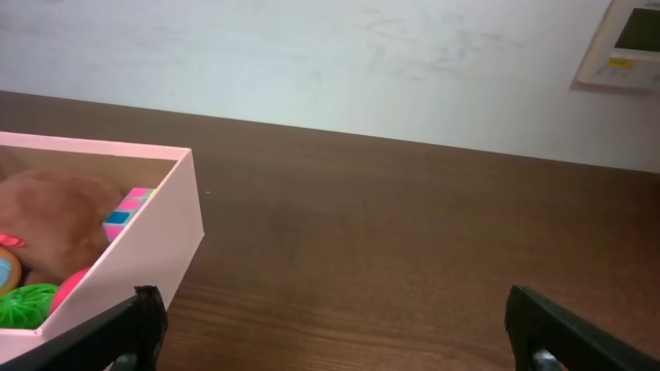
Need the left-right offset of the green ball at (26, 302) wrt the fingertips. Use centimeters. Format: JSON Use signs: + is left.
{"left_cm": 21.6}
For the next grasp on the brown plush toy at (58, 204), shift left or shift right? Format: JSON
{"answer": "left"}
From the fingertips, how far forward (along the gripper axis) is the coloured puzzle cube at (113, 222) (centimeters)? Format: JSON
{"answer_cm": 17.1}
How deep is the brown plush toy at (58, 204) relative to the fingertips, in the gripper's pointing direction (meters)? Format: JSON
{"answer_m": 0.169}
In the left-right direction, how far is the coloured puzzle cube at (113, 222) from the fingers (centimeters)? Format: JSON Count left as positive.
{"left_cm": 18.3}
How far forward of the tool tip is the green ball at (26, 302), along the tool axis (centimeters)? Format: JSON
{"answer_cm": 10.8}
